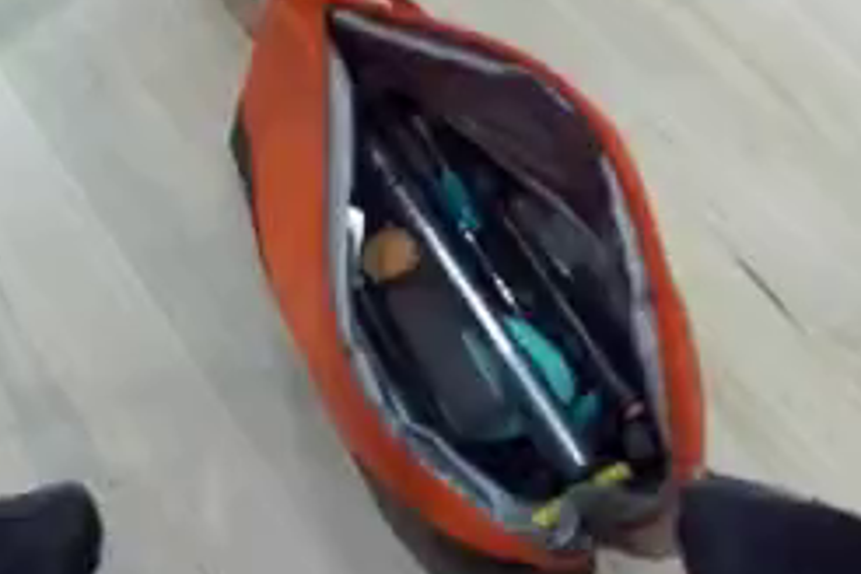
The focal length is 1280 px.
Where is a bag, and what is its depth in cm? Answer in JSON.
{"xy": [463, 281], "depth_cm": 41.9}
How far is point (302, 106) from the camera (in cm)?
41.1
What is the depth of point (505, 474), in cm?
40.7
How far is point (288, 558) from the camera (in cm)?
43.2
